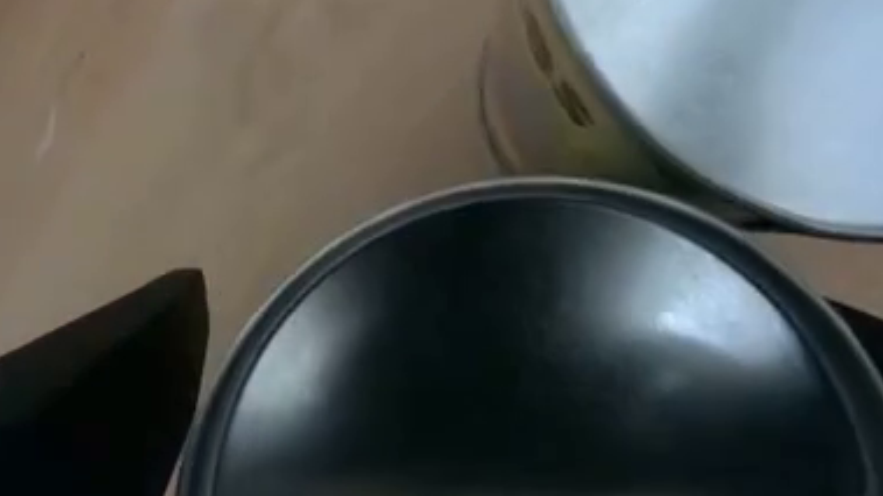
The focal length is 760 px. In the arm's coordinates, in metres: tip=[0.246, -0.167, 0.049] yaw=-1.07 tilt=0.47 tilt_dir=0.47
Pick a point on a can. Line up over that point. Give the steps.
Can: at (860, 71)
Going straight down, the gripper lands at: (482, 311)
Error right in the image ~ 0.039 m
Error up in the image ~ 0.027 m
Image right, in the arm's axes = (cos(yaw), sin(yaw)) = (cos(-1.07), sin(-1.07)) = (0.480, -0.877)
Image up, in the arm's axes = (-sin(yaw), cos(yaw)) = (0.877, 0.480)
Move = error right * image right + error up * image up = 0.039 * (0.480, -0.877) + 0.027 * (0.877, 0.480) = (0.042, -0.021) m
New position = tip + move = (0.246, -0.167) + (0.042, -0.021) = (0.288, -0.188) m
Distance to move = sqrt(0.042**2 + (-0.021)**2) = 0.047 m
Lined up before moving (within 0.02 m)? 0.047 >= 0.02, so no
